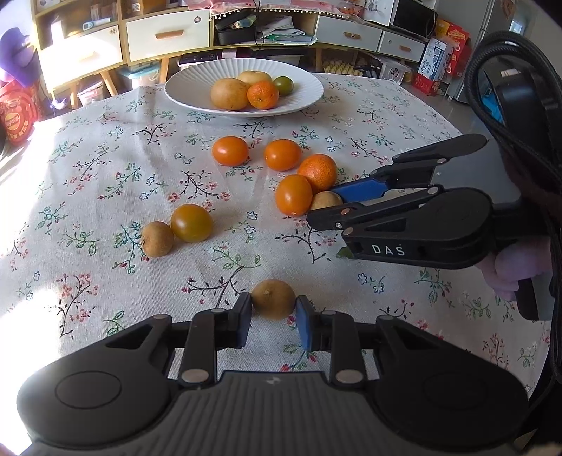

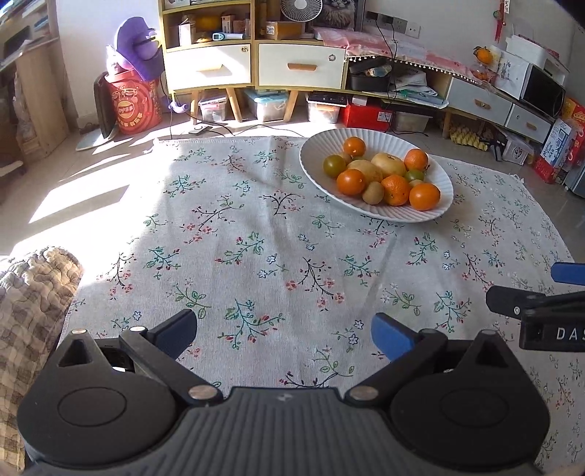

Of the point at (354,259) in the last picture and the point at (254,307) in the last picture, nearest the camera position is the point at (254,307) in the last picture.
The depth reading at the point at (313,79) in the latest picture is 99 cm.
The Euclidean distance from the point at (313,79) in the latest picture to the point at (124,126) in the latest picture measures 94 cm.
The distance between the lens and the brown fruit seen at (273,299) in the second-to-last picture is 15 cm.
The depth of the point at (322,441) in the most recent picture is 4 cm.
